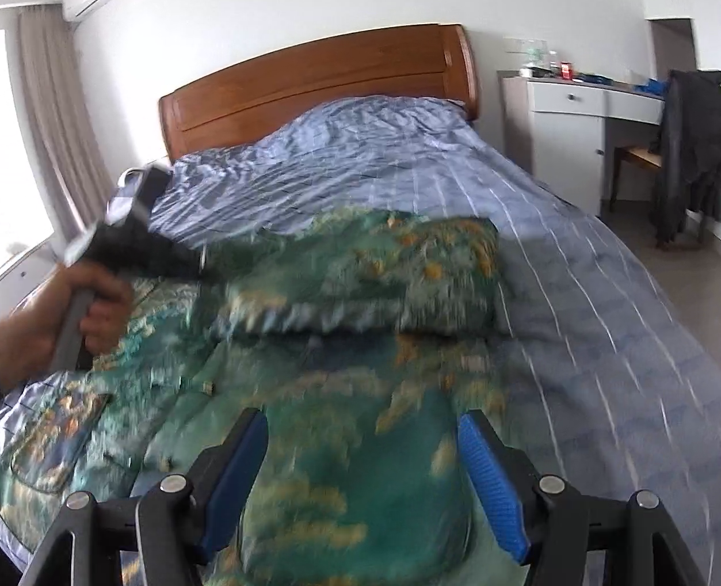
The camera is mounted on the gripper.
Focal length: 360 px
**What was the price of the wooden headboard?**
The photo cannot show its price.

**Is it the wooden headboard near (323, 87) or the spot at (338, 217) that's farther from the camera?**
The wooden headboard near (323, 87).

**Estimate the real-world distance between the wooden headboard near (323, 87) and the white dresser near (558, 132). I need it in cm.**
121.2 cm.

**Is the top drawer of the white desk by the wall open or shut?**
The top drawer of the white desk is shut.

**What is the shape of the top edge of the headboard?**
Gently curved

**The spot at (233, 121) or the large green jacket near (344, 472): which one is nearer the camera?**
The large green jacket near (344, 472).

